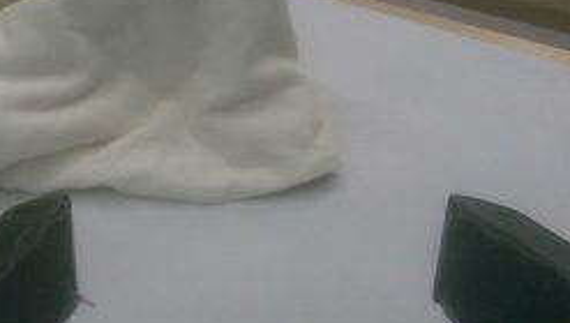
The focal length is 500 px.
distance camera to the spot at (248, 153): 23.4 cm
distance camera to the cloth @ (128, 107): 22.2 cm
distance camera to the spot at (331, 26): 41.8 cm
